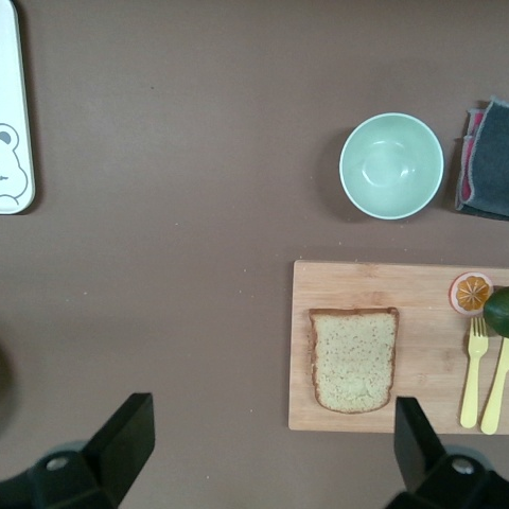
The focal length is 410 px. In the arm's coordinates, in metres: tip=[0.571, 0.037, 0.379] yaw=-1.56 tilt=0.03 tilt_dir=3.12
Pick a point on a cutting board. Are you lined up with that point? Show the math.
Cutting board: at (431, 371)
Where the gripper would land: (294, 260)
Gap right in the picture ~ 0.183 m
Gap up in the picture ~ -0.154 m
Picture right, in the arm's axes = (cos(yaw), sin(yaw)) = (cos(-1.56), sin(-1.56)) = (0.011, -1.000)
Picture up, in the arm's axes = (-sin(yaw), cos(yaw)) = (1.000, 0.011)
Move = gap right * picture right + gap up * picture up = 0.183 * (0.011, -1.000) + (-0.154) * (1.000, 0.011) = (-0.152, -0.185) m
Target = tip + move = (0.571, 0.037) + (-0.152, -0.185) = (0.419, -0.148) m
Length of the move = sqrt((-0.152)**2 + (-0.185)**2) = 0.239 m
Lined up (within 0.02 m)? 0.239 >= 0.02, so no
